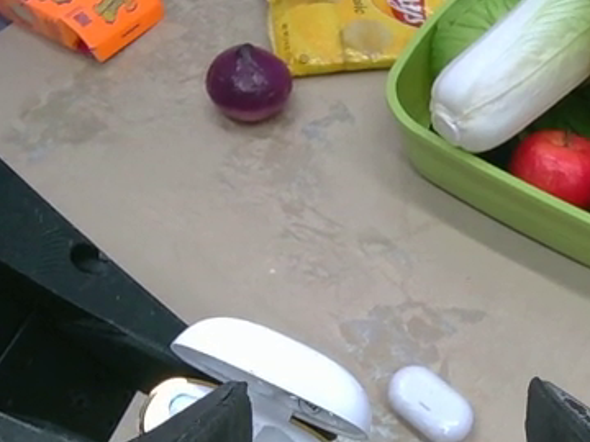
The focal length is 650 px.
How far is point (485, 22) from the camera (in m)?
0.529
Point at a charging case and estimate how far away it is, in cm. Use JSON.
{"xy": [308, 405], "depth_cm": 15.6}
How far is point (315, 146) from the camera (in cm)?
59.5
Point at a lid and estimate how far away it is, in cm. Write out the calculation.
Position in the image: (233, 349)
Edges: (189, 327), (370, 415)
Apparent size = √((370 − 189)² + (415 − 327)²) = 201 px
Actual size ≈ 4.9 cm
Distance from the camera = focal length × actual size ÷ apparent size = 650 × 4.9 ÷ 201 = 15.8 cm
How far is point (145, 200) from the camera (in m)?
0.556
